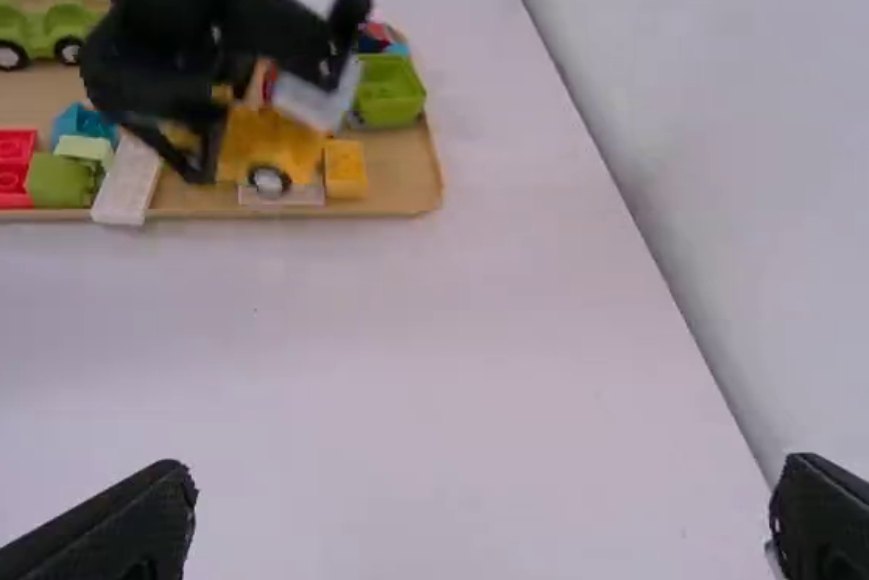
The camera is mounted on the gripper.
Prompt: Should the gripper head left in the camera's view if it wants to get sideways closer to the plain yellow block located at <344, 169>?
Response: yes

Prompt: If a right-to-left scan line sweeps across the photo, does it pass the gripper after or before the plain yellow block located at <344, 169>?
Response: before

